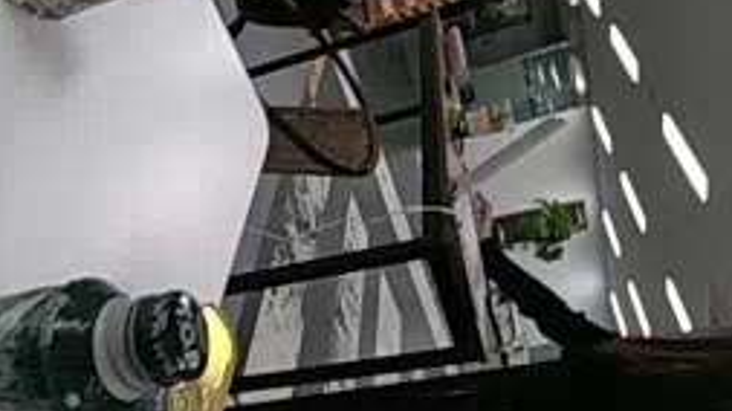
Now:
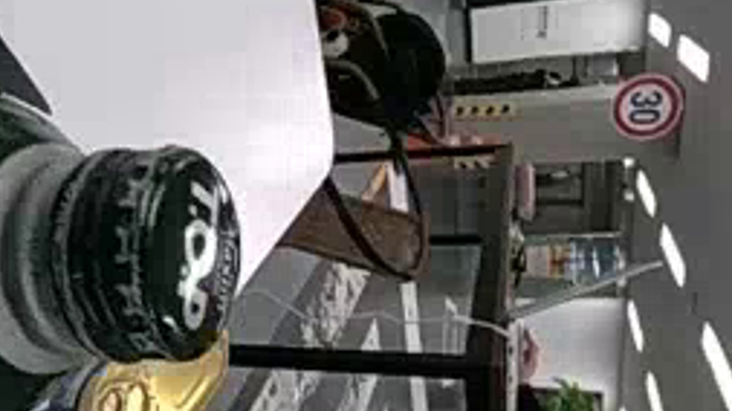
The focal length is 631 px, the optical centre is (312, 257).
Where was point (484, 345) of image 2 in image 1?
[435, 227]
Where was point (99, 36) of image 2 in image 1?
[92, 171]
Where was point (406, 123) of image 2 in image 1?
[329, 21]
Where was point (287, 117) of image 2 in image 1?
[224, 125]
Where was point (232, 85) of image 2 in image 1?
[179, 134]
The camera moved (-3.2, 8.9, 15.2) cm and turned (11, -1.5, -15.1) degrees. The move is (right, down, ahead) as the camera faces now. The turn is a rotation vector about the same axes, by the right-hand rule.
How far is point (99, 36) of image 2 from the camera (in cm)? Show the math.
In image 1: (92, 171)
Lens distortion: small
With the camera's turn undone = (92, 171) rotated by (-11, 1.5, 15.1) degrees = (127, 241)
Parallax in y = 241 - 36 = 205 px
Pixels from centre = 241 - 257 = -16 px
Depth = (focal length · move down - pixels from centre · move ahead) / parallax = (631 · 8.9 - (-16) · 15.2) / 205 = (5615.9 - (-243.2)) / 205 = 5859.1 / 205 = 28.6 cm
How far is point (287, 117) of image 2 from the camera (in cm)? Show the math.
In image 1: (224, 125)
Lens distortion: small
With the camera's turn undone = (224, 125) rotated by (-11, 1.5, 15.1) degrees = (263, 231)
Parallax in y = 231 - 117 = 114 px
Pixels from centre = 231 - 257 = -26 px
Depth = (focal length · move down - pixels from centre · move ahead) / parallax = (631 · 8.9 - (-26) · 15.2) / 114 = (5615.9 - (-395.2)) / 114 = 6011.1 / 114 = 52.7 cm
